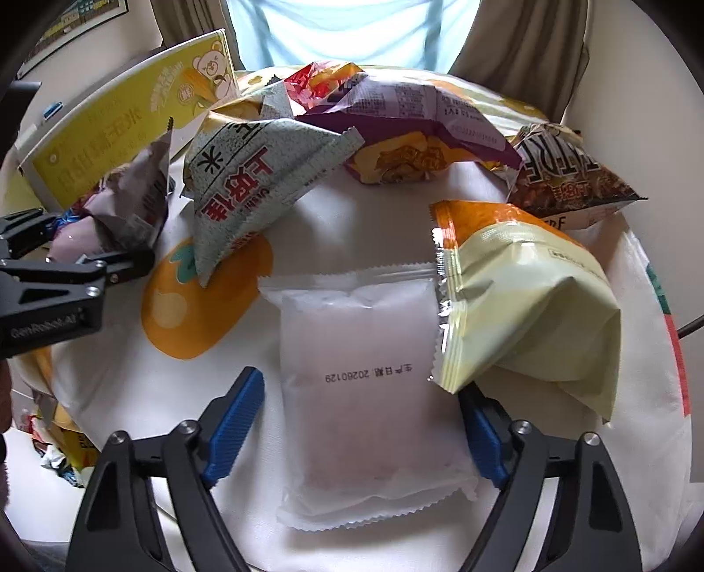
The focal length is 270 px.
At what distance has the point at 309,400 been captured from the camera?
92mm

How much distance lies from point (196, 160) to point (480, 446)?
0.168 meters

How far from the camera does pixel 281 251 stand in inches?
5.81

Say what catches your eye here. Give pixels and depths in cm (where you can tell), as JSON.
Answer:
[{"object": "fruit-print cloth", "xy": [109, 387]}, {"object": "white frosted packet", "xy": [369, 387], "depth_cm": 9.2}]

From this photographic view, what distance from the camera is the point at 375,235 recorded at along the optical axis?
0.500 ft

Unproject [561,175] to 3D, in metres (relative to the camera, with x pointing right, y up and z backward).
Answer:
(0.127, 0.076, -0.116)

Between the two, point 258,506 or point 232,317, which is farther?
point 232,317

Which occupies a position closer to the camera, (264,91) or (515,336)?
(515,336)

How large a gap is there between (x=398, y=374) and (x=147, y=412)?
0.128 m

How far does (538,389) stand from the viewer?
0.340 feet

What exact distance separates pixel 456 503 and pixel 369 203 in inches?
6.70

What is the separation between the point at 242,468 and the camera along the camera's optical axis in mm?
93

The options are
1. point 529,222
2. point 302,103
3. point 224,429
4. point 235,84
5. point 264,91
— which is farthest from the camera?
point 235,84

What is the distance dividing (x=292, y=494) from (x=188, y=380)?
75mm

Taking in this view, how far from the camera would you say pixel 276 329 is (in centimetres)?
12.7

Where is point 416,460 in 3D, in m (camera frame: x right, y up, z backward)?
(0.023, -0.057, -0.083)

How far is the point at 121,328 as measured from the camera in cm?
12.5

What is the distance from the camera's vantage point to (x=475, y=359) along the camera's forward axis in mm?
79
